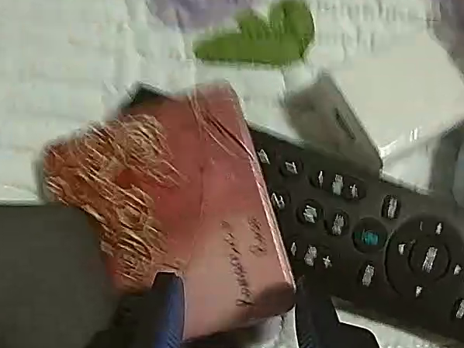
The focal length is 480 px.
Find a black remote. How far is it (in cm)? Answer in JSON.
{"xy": [395, 242], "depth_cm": 14.0}
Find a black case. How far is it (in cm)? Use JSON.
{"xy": [15, 297], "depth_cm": 10.3}
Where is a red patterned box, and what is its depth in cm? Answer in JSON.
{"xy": [176, 210], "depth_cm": 13.4}
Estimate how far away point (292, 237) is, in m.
0.143
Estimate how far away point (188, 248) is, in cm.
13.1
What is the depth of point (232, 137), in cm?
13.9
